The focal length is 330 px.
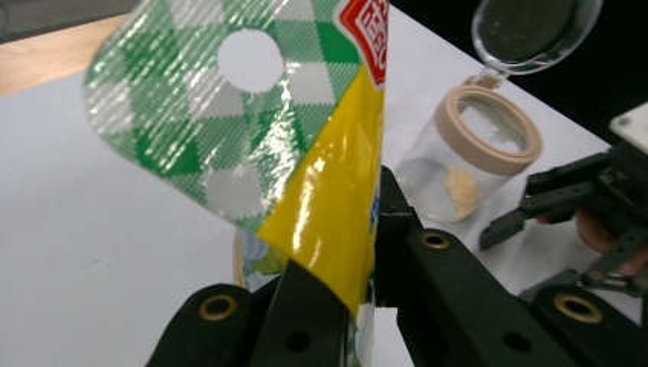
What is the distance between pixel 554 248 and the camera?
0.316 m

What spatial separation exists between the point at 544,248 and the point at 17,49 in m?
0.532

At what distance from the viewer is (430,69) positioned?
44.0cm

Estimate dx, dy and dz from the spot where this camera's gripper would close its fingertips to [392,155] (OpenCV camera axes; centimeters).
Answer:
(5.8, -3.4, 21.5)

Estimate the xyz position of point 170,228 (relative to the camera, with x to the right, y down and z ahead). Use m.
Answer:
(-0.105, 0.032, 0.227)

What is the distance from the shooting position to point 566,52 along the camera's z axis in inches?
9.70

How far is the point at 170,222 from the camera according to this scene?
0.753 ft

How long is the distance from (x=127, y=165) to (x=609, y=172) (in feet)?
1.142

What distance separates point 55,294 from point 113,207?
0.061 m

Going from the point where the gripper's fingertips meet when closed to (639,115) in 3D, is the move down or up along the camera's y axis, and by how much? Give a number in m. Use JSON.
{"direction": "up", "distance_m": 0.046}

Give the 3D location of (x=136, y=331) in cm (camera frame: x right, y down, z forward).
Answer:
(-10.6, 8.5, 18.8)

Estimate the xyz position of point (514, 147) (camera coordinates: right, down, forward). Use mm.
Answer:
(150, -28, 258)

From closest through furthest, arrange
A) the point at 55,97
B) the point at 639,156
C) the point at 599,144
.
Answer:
the point at 639,156, the point at 55,97, the point at 599,144

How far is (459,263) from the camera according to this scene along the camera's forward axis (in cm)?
6.7

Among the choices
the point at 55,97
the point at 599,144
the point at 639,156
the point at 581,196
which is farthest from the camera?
the point at 599,144

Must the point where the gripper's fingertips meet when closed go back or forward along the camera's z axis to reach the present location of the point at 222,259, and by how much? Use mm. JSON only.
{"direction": "forward", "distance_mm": 113}

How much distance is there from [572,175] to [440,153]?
10.1cm

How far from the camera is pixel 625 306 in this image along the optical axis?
29.5 centimetres

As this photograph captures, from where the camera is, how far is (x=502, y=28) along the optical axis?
25.2cm

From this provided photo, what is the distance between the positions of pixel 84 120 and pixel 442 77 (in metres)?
0.400

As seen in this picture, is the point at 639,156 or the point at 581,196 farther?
the point at 581,196

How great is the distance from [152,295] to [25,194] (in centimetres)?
11.0

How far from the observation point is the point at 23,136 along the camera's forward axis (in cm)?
23.8

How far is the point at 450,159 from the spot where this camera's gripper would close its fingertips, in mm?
158

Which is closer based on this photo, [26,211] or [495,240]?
[26,211]

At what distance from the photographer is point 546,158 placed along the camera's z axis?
15.53 inches

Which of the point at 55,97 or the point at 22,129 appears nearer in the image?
the point at 22,129
